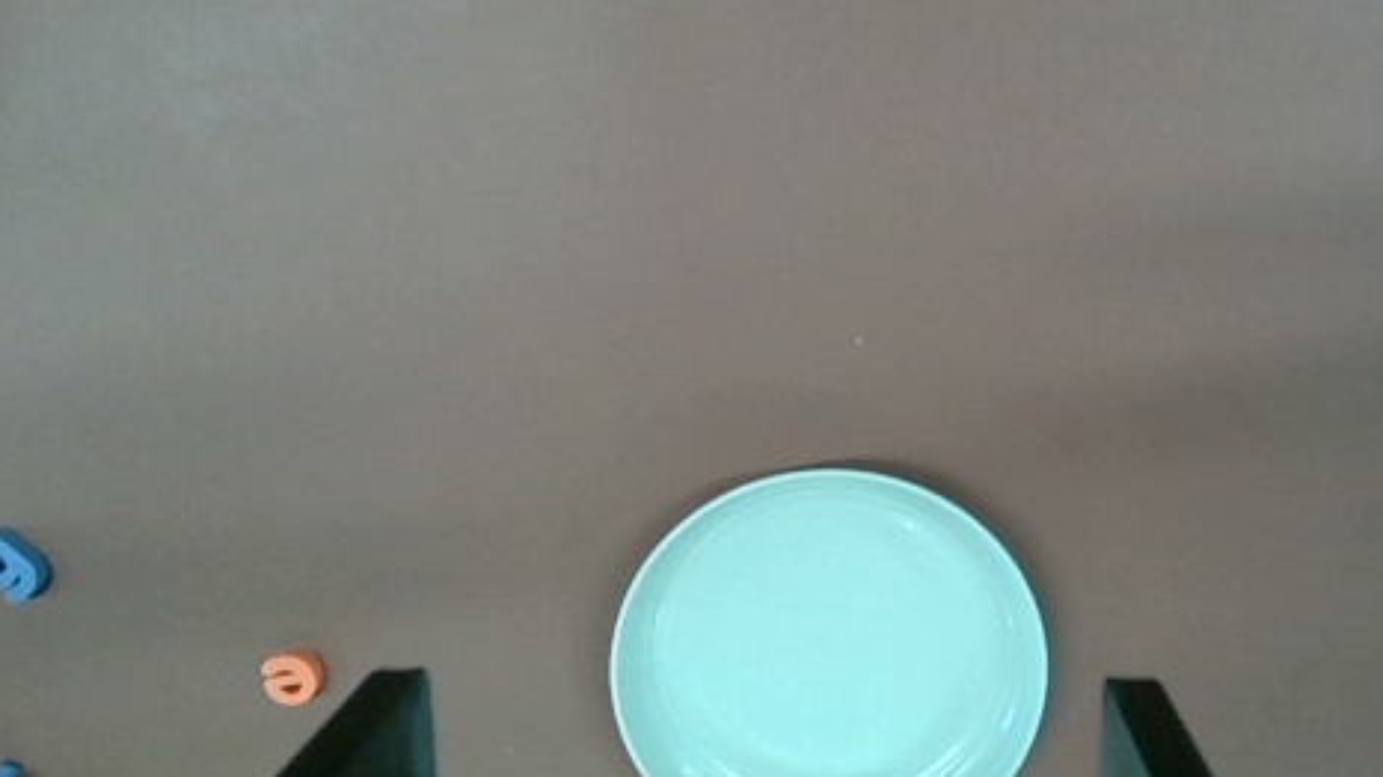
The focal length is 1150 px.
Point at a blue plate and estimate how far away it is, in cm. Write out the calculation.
Pixel: (829, 665)
Endpoints: (612, 670), (1046, 670)
Size in the image = 1046 − 612 = 434 px
Physical size ≈ 19.8 cm
Depth = focal length × physical size ÷ size in the image = 1150 × 19.8 ÷ 434 = 52.5 cm
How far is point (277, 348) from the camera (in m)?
0.52
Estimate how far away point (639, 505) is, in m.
0.53
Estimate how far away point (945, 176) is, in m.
0.51
